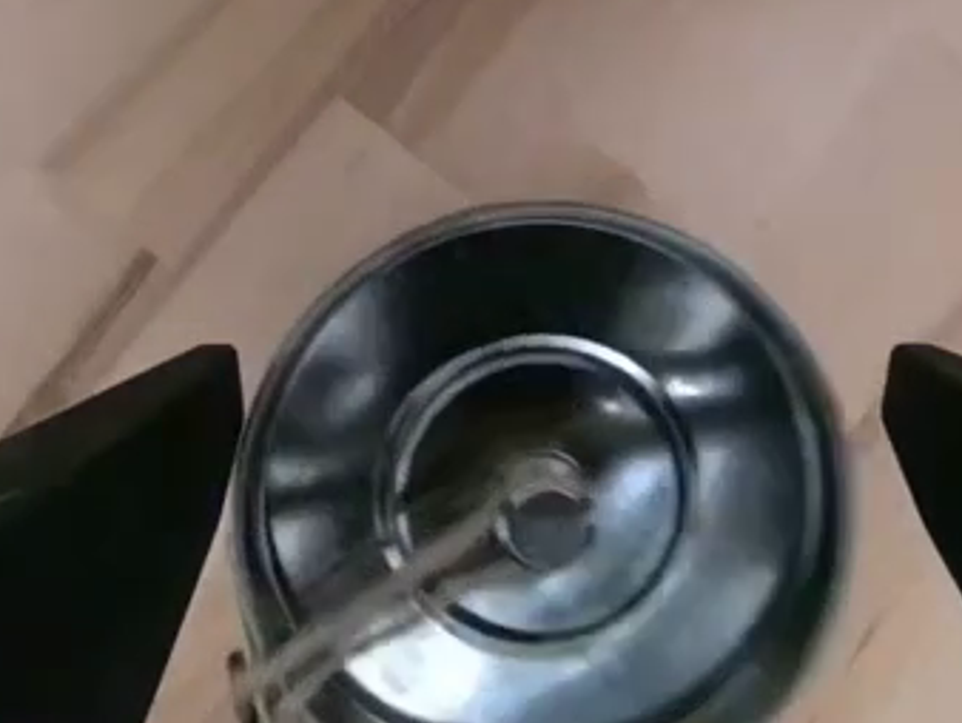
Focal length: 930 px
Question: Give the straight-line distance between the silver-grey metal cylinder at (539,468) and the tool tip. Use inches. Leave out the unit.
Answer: 0.4

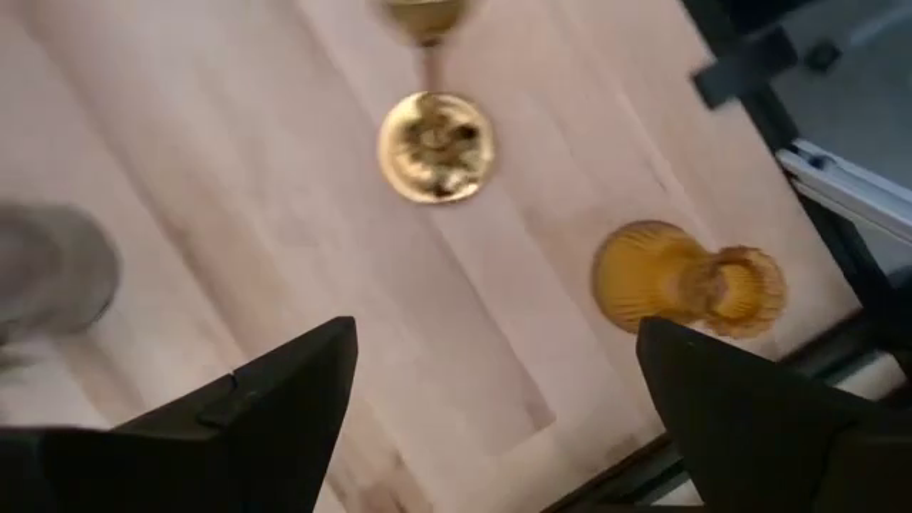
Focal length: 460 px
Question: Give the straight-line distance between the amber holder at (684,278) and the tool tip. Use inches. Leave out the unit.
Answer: 5.5

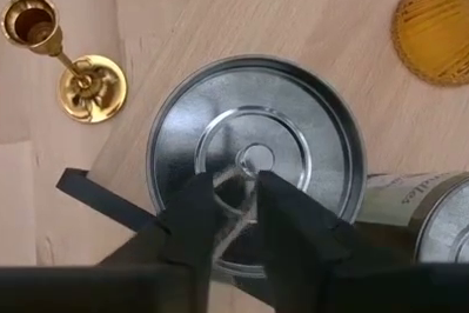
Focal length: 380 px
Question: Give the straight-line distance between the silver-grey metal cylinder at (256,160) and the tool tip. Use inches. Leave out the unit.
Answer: 0.9

